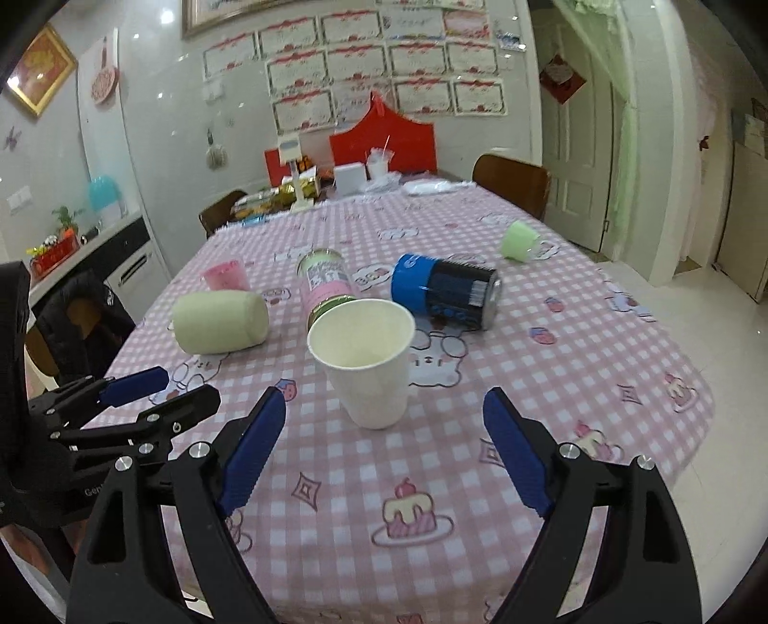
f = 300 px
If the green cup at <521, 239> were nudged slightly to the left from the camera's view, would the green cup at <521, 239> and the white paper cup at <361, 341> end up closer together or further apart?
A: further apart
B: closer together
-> B
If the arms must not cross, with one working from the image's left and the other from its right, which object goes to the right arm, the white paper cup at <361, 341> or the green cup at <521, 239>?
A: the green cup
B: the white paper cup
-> A
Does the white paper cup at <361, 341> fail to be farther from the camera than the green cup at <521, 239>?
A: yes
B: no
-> A
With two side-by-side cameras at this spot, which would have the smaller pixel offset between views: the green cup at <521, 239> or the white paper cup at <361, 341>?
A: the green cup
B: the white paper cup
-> A
